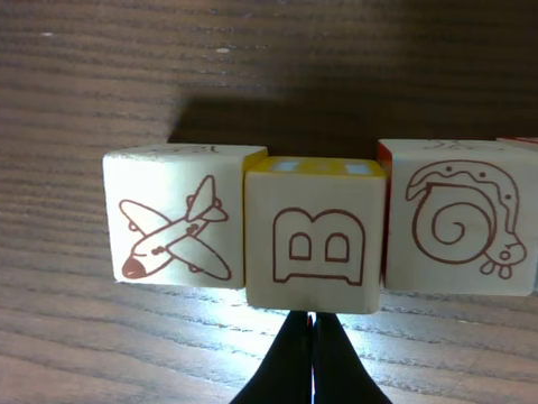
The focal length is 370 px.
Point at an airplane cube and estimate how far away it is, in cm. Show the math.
Pixel: (172, 183)
Edges: (107, 212), (242, 217)
Size in the image = √((242 − 107)² + (217 − 212)²) = 135 px
Real size ≈ 3.0 cm
Depth = focal length × real size / size in the image = 370 × 3.0 / 135 = 8.2 cm
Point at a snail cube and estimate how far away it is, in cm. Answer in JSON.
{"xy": [469, 186], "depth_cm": 7.0}
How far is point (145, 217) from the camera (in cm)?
7.7
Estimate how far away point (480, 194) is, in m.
0.07
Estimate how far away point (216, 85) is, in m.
0.10
